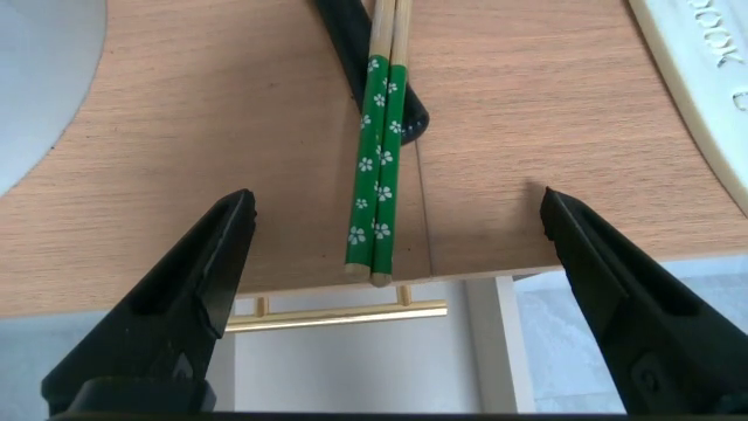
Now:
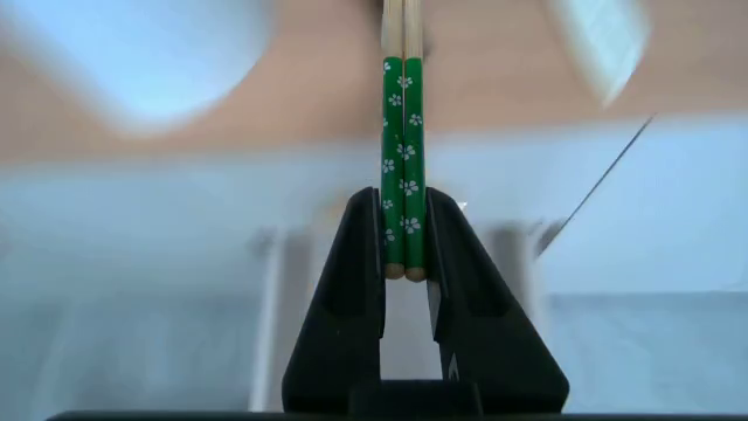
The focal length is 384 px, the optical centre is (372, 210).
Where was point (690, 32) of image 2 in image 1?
out of view
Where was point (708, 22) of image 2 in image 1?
out of view
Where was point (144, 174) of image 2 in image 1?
out of view
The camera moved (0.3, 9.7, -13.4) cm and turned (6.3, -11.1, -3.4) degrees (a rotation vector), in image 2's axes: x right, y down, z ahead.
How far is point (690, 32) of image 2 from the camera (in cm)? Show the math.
Match in image 1: out of view, so can't triangulate
Depth by eye ≈ 27.0 cm
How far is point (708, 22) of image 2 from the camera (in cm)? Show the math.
Match in image 1: out of view, so can't triangulate
Depth by eye ≈ 27.1 cm
